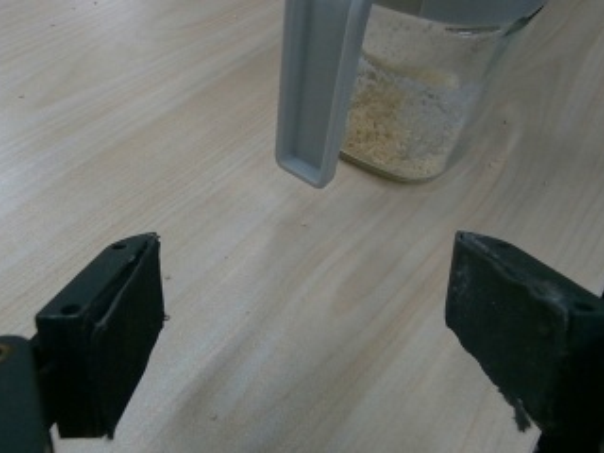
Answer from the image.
Question: How far is the spot at 518,80 to the spot at 486,274? Answer in centimetres.
Answer: ~18.5 centimetres

Question: Now determine: the spot at 197,78 or the spot at 491,410, which is farther from the camera?
Answer: the spot at 197,78

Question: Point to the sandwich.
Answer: not in view

Question: Estimate the distance between the camera and the jar at 410,114. Answer in centimetres.
Answer: ~14.9 centimetres

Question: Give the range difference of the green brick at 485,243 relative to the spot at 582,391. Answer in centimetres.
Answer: not in frame

